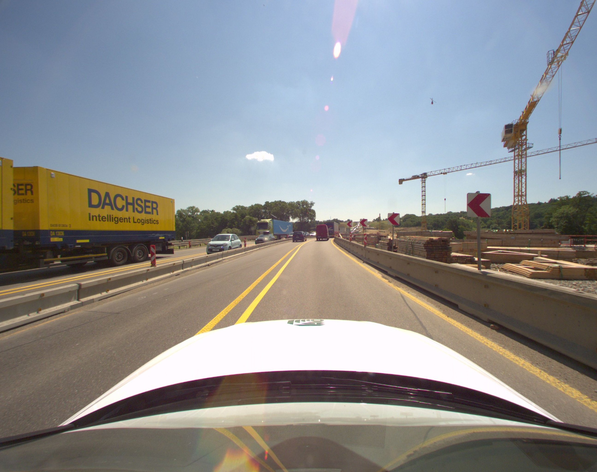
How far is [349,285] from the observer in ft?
22.1

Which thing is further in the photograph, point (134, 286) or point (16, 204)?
point (16, 204)

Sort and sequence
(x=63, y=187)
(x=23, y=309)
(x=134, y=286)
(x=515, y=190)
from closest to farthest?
(x=23, y=309), (x=134, y=286), (x=63, y=187), (x=515, y=190)

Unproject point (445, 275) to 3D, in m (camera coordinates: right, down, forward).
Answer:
(3.26, 0.91, 5.12)

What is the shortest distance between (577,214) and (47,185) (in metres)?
109

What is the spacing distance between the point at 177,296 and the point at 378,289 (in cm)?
533

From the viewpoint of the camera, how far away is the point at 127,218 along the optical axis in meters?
11.5

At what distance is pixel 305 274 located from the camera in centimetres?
862

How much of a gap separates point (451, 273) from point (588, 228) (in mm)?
96665

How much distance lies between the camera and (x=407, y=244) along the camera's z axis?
46.7 feet

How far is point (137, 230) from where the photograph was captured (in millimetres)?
12086

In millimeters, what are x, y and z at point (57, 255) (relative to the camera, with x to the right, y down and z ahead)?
(-9513, 775, 8679)

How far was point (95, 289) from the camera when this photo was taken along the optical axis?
5.19 metres

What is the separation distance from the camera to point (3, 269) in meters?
7.69

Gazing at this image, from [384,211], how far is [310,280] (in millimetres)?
4836

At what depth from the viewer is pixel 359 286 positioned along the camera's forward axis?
6592mm

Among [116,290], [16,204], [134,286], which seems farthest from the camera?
[16,204]

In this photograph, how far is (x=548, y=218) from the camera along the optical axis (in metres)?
75.3

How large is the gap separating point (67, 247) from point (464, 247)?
2381 cm

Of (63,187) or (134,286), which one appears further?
(63,187)

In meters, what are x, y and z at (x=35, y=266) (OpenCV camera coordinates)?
(-10.15, 1.18, 8.48)

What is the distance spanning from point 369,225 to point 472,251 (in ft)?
34.9

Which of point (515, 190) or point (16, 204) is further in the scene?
point (515, 190)
